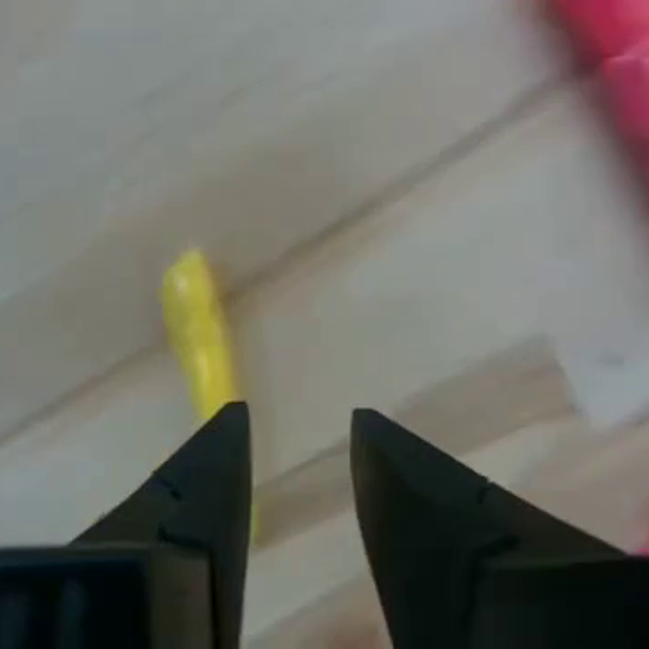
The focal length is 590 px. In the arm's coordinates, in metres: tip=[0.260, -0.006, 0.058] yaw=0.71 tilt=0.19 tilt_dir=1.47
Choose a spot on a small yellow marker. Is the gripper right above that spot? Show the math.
Small yellow marker: at (197, 343)
Going straight down, the gripper lands at: (265, 357)
Error right in the picture ≈ -0.019 m
Error up in the picture ≈ 0.006 m
Picture right, in the arm's axes = (cos(yaw), sin(yaw)) = (cos(0.71), sin(0.71)) = (0.758, 0.652)
Picture up, in the arm's axes = (-sin(yaw), cos(yaw)) = (-0.652, 0.758)
Move = error right * picture right + error up * picture up = -0.019 * (0.758, 0.652) + 0.006 * (-0.652, 0.758) = (-0.018, -0.008) m
Target = tip + move = (0.260, -0.006) + (-0.018, -0.008) = (0.242, -0.014) m
Length of the move = sqrt((-0.018)^2 + (-0.008)^2) = 0.01970 m
Lined up (within 0.02 m)? 0.01970 < 0.02, so yes
